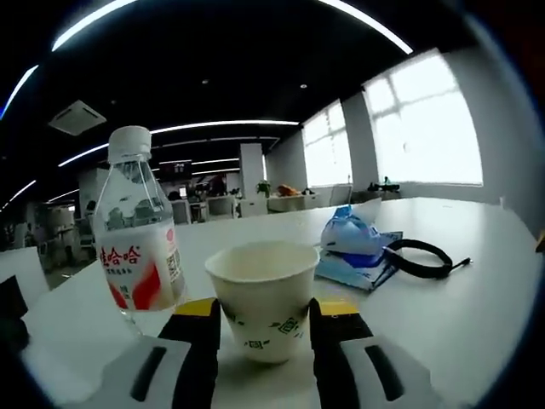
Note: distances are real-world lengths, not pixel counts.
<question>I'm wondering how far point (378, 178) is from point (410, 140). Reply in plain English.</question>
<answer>Measured point to point, point (410, 140) and point (378, 178) are 0.89 m apart.</answer>
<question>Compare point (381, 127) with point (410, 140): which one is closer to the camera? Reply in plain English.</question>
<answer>In this photo, of point (381, 127) and point (410, 140), the one closer to the camera is point (410, 140).</answer>
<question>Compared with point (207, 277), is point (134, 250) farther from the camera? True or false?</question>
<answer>False.</answer>
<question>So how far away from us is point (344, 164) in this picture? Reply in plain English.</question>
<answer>The distance between the lens and point (344, 164) is 3.41 m.</answer>
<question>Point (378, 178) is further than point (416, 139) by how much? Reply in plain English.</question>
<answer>Along the depth axis, point (378, 178) lies beyond point (416, 139) by 0.88 m.</answer>
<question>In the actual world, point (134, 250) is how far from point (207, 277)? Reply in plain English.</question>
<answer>Point (134, 250) and point (207, 277) sit about 0.21 m from each other.</answer>
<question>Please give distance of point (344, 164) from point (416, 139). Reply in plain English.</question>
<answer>The 3D distance between point (344, 164) and point (416, 139) comes to 1.81 m.</answer>
